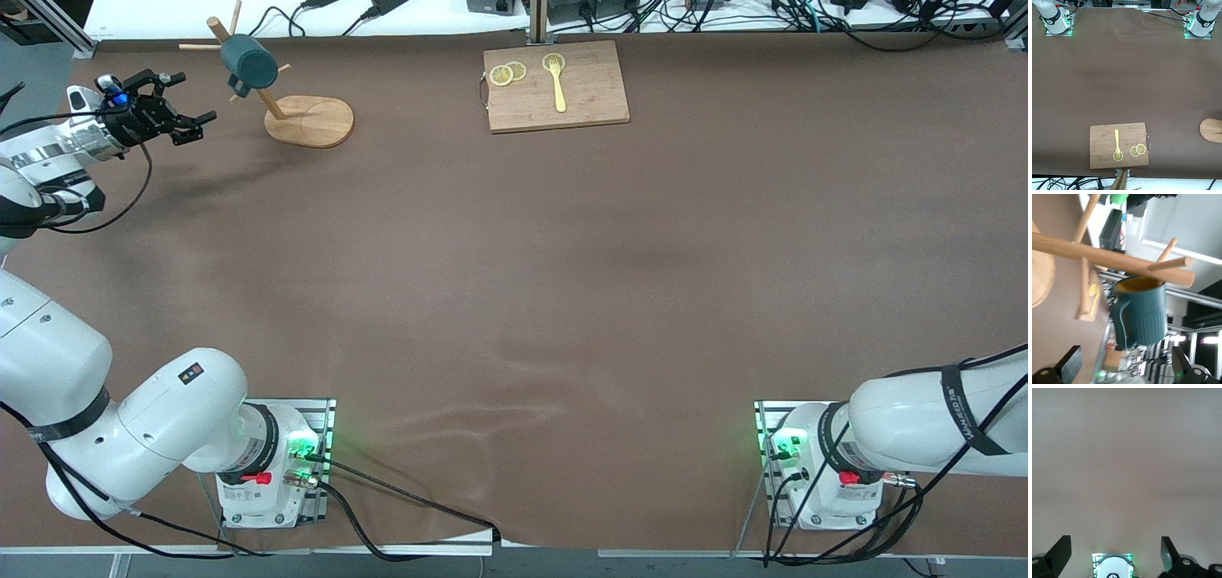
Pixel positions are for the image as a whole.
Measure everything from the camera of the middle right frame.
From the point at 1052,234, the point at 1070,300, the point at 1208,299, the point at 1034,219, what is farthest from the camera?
the point at 1208,299

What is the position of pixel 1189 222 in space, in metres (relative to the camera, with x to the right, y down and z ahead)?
(1.136, -1.214, 2.717)

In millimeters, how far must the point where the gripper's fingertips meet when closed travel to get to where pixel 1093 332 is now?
1141

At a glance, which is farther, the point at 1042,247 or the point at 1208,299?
the point at 1208,299

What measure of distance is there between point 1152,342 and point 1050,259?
0.295 metres

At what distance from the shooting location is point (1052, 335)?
498 millimetres

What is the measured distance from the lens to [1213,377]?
10.1 centimetres

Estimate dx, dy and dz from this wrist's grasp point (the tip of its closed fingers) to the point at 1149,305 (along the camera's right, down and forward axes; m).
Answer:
(0.029, -0.041, 0.041)

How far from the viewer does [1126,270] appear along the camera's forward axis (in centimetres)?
21.4

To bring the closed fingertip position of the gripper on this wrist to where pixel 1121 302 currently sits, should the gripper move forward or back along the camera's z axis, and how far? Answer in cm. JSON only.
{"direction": "forward", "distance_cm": 4.4}

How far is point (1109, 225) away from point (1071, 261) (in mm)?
389

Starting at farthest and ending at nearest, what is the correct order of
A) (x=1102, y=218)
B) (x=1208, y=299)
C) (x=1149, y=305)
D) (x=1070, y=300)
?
(x=1208, y=299), (x=1102, y=218), (x=1070, y=300), (x=1149, y=305)

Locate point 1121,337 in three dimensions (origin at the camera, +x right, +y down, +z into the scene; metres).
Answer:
(-0.008, 0.069, 0.217)

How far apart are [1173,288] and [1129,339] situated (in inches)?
27.44

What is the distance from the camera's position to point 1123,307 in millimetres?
206

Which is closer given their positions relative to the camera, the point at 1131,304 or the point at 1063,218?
the point at 1131,304

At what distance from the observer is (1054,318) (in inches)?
19.11

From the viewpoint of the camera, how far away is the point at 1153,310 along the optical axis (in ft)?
0.685

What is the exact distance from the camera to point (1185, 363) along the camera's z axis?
11.3 centimetres

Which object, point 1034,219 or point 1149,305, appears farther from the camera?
point 1034,219

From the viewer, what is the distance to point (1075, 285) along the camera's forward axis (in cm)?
59.3

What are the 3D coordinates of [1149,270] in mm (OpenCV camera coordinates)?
(31, -25, 207)

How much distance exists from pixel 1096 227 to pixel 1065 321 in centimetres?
41.2

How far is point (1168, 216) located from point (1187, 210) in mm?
336

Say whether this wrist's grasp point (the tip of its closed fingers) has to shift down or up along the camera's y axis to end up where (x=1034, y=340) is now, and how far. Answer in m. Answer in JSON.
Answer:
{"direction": "down", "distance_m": 0.066}

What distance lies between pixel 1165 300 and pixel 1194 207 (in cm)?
278.6

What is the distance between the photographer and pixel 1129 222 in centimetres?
119.9
